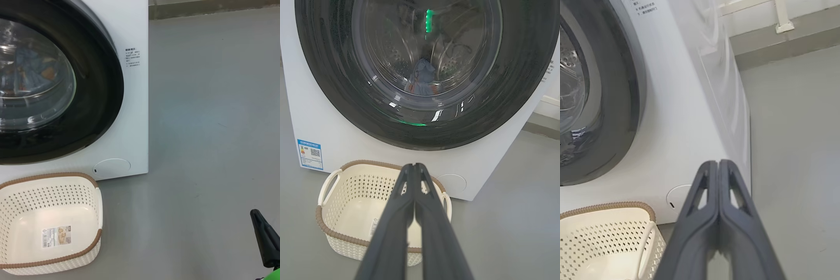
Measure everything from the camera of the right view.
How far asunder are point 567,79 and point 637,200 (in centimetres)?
27.4

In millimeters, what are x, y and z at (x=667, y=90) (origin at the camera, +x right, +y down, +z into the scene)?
(-49, -74, 448)

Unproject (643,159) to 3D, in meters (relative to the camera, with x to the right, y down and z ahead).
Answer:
(-0.102, 0.035, 0.544)

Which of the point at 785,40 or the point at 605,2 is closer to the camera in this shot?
the point at 605,2

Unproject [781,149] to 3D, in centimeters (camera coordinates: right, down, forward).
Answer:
(20.5, 2.3, 75.1)

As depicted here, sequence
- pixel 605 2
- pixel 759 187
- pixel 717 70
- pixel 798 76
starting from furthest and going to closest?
pixel 798 76
pixel 759 187
pixel 717 70
pixel 605 2

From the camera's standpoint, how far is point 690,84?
436 millimetres

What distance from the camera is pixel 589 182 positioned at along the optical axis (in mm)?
599

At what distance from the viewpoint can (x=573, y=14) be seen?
364 millimetres

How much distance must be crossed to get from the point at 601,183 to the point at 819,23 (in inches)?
38.60

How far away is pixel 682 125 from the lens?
0.48 m

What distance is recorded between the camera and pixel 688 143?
0.51 m

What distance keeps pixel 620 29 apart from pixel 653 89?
0.11 m

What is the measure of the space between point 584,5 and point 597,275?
0.54 m

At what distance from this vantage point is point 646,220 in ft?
1.89

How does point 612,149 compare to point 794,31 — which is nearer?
point 612,149

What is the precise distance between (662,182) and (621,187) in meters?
0.09

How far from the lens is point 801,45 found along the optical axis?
1093 millimetres

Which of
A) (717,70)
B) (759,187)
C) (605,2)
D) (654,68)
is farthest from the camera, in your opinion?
(759,187)

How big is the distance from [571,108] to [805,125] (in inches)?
22.47

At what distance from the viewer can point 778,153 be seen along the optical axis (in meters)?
0.74

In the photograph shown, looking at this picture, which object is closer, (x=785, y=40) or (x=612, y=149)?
(x=612, y=149)

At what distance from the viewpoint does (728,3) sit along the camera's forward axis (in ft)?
3.53
